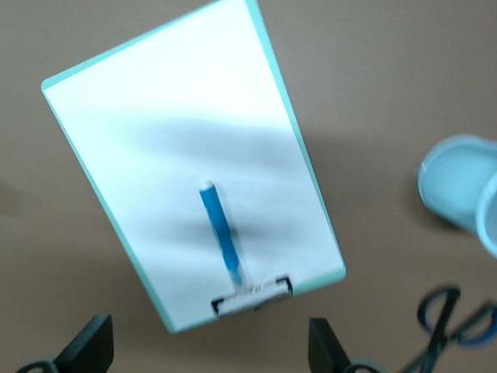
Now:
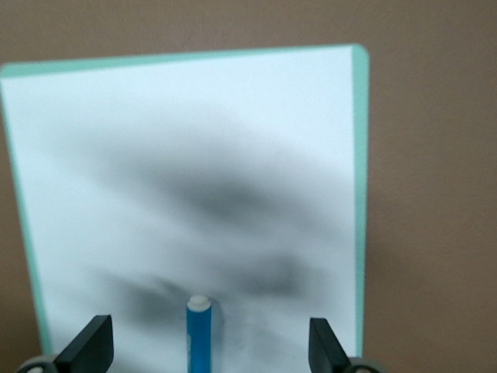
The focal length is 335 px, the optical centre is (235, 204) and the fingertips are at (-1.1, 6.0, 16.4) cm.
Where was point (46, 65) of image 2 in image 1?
[66, 72]
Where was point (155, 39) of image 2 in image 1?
[122, 32]
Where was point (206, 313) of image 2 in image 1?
[212, 190]
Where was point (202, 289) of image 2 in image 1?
[205, 177]
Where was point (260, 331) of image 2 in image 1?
[249, 193]
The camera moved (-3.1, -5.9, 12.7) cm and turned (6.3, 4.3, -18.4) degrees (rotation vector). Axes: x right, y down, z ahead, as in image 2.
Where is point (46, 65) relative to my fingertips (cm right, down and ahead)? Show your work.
In image 1: (66, 72)
Lens distortion: small
With the camera's turn undone = (66, 72) rotated by (-6.3, -4.3, 18.4) degrees = (87, 59)
Shift in x = 87 − 46 = 41 px
Pixels from centre = 87 − 235 = -148 px
Depth = (focal length × move right − pixels from centre × move ahead) ÷ shift = (335 × (-3.1) − (-148) × 12.7) ÷ 41 = (-1038.5 − (-1879.6)) ÷ 41 = 841.1 ÷ 41 = 20.5 cm
Right of the camera ≈ -11.8 cm
Down from the camera ≈ -8.6 cm
From the fingertips = (right, down, depth) − fingertips = (-11.8, -8.6, 20.5) − (-1.1, 6.0, 16.4) = (-10.7, -14.6, 4.1) cm
Between the fingers? no
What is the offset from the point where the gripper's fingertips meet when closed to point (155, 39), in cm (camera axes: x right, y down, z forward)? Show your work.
In image 1: (122, 32)
Lens distortion: small
With the camera's turn undone = (122, 32) rotated by (-6.3, -4.3, 18.4) degrees = (154, 43)
Shift in y = 43 − 39 = 4 px, too small to triangulate
Depth ≈ 19.6 cm
Right of the camera = (x − centre x) × depth ÷ focal length = (155 − 235) × 19.6 ÷ 335 = -4.7 cm
Down from the camera = (y − centre y) × depth ÷ focal length = (39 − 204) × 19.6 ÷ 335 = -9.7 cm
From the fingertips = (right, down, depth) − fingertips = (-4.7, -9.7, 19.6) − (-1.1, 6.0, 16.4) = (-3.6, -15.7, 3.2) cm
Between the fingers? no
